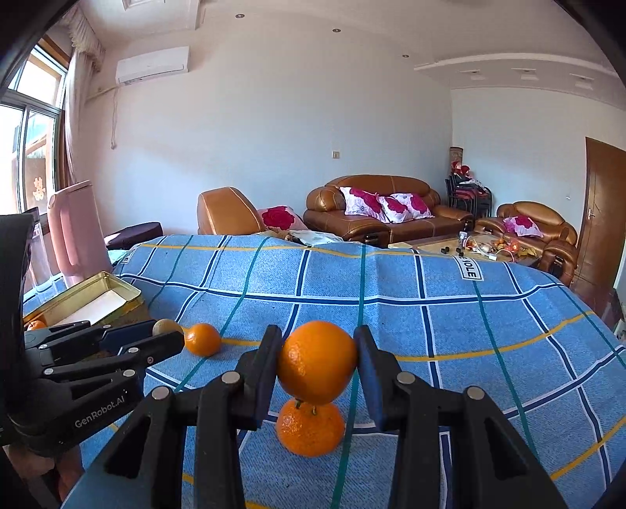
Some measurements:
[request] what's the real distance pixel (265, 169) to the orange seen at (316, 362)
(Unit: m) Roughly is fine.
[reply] about 2.6 m
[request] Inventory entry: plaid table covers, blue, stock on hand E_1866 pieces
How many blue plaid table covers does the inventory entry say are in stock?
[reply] The entry lists E_1866 pieces in stock.
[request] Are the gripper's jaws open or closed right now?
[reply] The jaws are open, with a gap between them where an orange sits.
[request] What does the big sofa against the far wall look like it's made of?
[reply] Brown leather or something similar
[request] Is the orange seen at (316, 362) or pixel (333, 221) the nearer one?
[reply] the orange seen at (316, 362)
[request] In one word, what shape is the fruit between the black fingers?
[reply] Round
